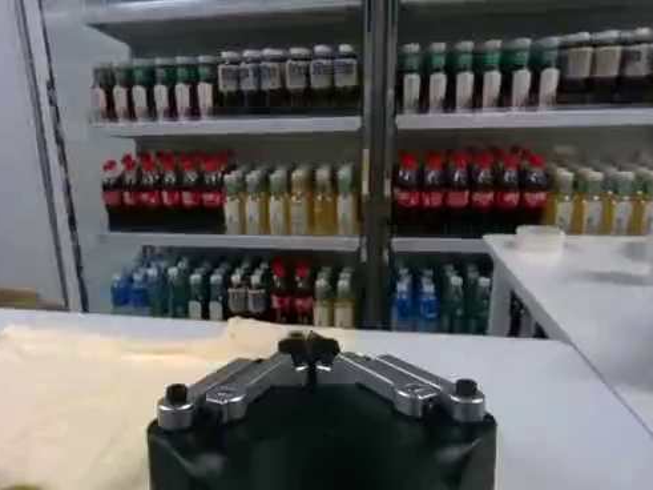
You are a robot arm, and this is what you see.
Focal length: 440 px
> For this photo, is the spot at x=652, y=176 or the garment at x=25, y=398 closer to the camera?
garment at x=25, y=398
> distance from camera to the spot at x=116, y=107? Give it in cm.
139.9
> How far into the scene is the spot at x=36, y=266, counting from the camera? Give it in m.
2.247
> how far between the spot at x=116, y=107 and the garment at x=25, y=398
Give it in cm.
117.8
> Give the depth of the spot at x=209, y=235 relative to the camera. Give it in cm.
139.6
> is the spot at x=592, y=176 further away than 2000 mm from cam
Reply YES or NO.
NO
